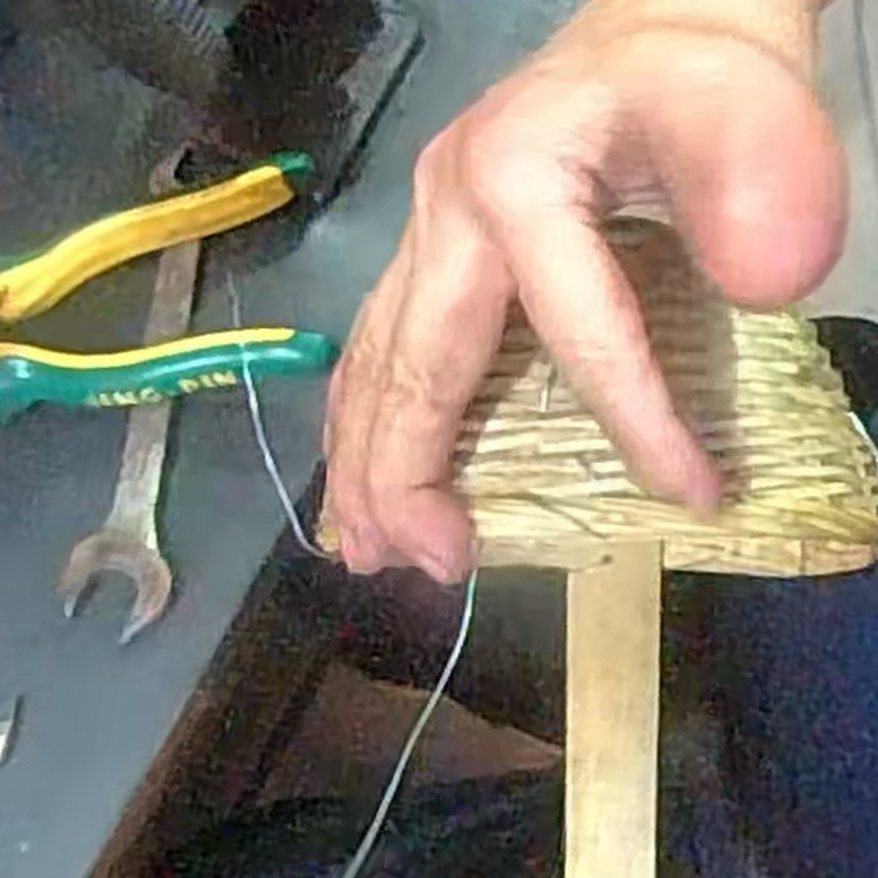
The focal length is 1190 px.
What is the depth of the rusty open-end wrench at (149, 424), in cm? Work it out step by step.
Edge pixels: (180, 145), (73, 613)
Real span across the view ≈ 16.6 cm
Span in pixels = √((180 − 73)² + (613 − 145)²) = 480 px
Depth = focal length × real span / span in pixels = 1190 × 16.6 / 480 = 41.2 cm
